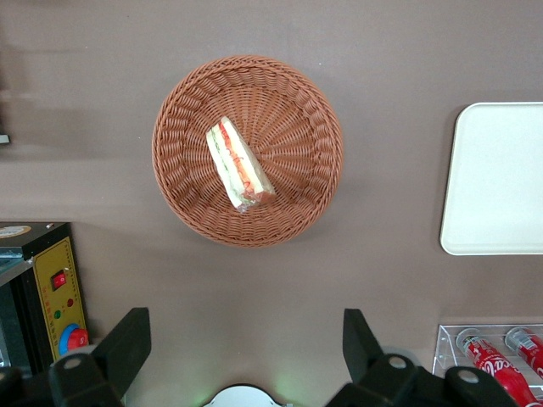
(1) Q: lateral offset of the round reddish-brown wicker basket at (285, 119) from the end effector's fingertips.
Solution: 3.3 centimeters right.
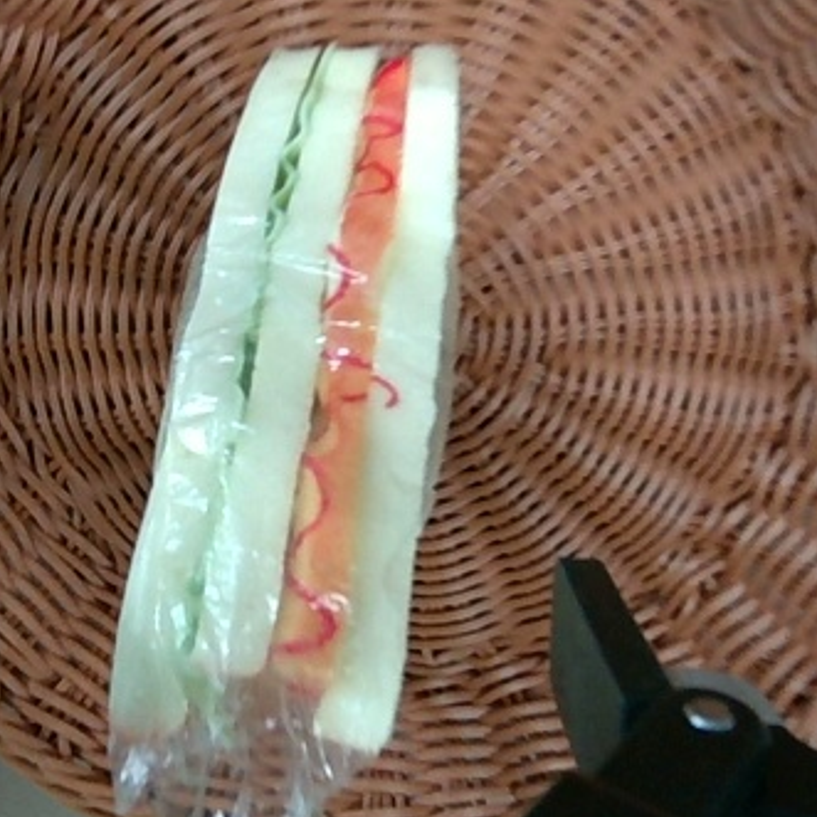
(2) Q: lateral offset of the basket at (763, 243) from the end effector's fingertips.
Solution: 12.0 centimeters right.
